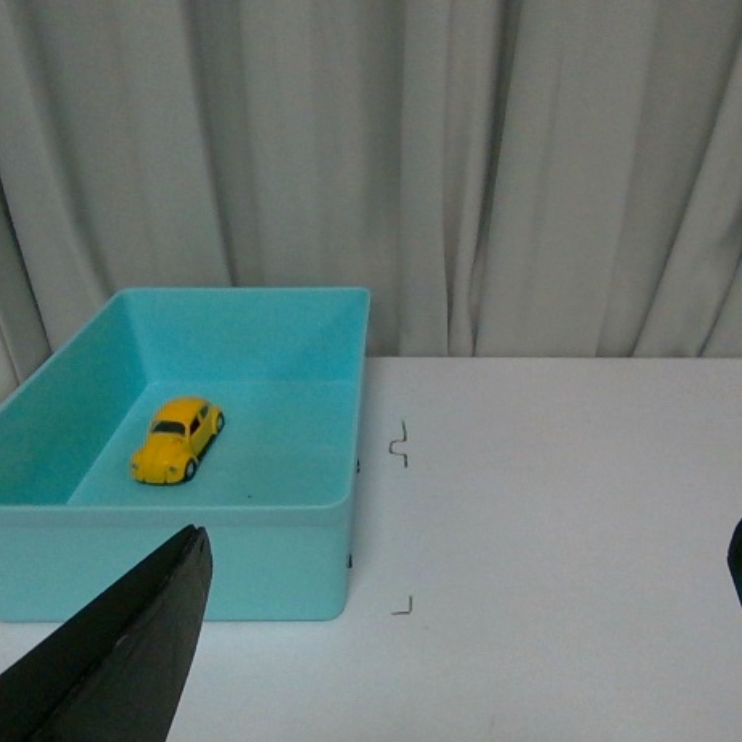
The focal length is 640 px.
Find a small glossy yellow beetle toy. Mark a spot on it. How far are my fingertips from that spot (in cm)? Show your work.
Where the fingertips would meet: pixel (458, 531), depth ≈ 10.2 cm
Small glossy yellow beetle toy: pixel (177, 440), depth ≈ 48.9 cm
Forward = object depth - fingertip depth = 48.9 - 10.2 = 38.7 cm
Right of the fingertips ≈ -18.0 cm
Down from the fingertips ≈ 1.3 cm
Straight-line distance = √(forward² + right² + down²) = √(38.7² + (-18.0)² + 1.3²) = 42.7 cm
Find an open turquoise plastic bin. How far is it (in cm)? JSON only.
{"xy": [322, 330], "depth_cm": 61.1}
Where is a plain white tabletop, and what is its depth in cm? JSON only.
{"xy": [612, 531], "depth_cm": 47.7}
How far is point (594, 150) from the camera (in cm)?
55.2
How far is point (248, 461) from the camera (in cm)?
52.8
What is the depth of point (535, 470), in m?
0.538
